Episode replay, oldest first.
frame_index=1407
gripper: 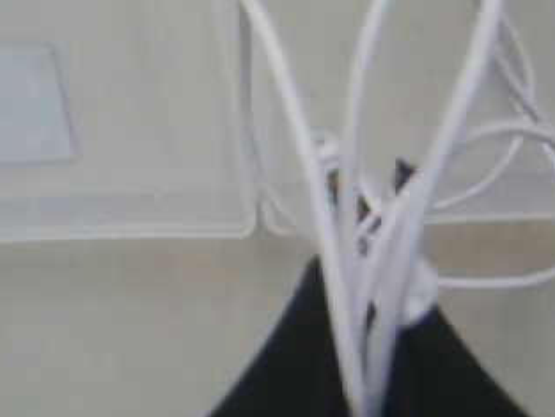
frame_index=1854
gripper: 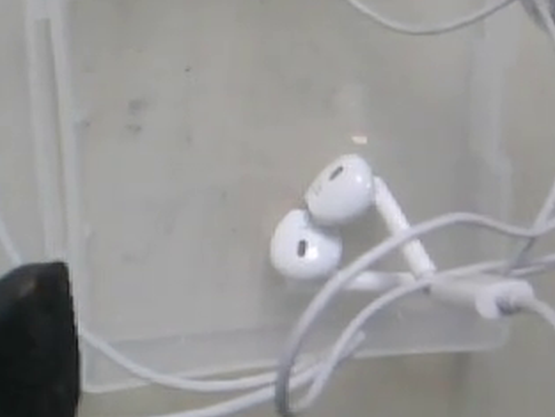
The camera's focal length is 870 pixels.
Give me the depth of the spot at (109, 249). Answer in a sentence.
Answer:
The spot at (109, 249) sits 19.6cm from the camera.
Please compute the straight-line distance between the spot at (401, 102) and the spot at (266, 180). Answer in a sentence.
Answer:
Measured point to point, the spot at (401, 102) and the spot at (266, 180) are 3.5cm apart.
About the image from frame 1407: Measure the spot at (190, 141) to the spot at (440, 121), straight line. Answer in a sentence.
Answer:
Measured in 3D, the distance from the spot at (190, 141) to the spot at (440, 121) is 5.1cm.
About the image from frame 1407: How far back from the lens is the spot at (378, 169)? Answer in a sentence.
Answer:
The camera sees the spot at (378, 169) at a depth of 17.7cm.
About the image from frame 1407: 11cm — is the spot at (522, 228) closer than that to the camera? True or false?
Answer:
false
